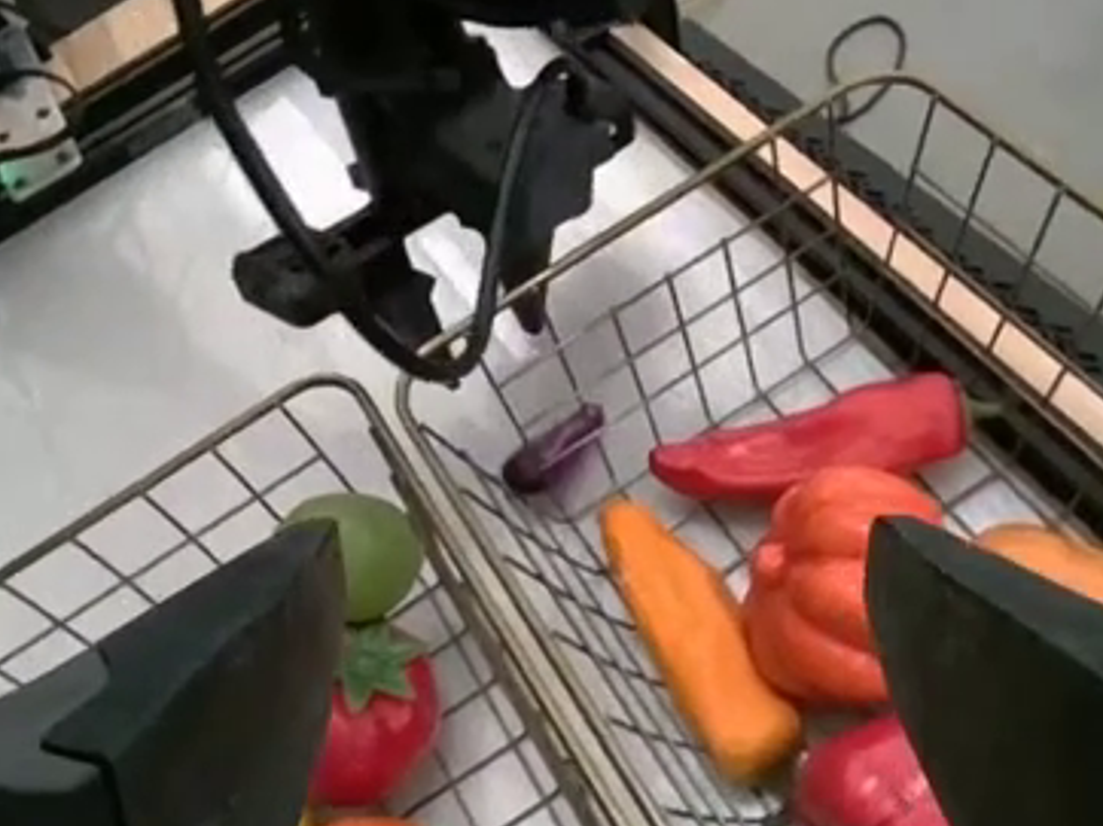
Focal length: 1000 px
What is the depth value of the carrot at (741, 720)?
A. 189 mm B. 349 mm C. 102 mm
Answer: B
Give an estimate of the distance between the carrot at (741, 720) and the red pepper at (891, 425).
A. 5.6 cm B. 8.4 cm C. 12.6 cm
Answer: C
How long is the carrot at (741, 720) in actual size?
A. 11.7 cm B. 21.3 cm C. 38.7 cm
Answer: A
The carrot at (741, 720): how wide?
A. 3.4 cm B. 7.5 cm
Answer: A
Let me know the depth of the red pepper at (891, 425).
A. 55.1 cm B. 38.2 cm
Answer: B
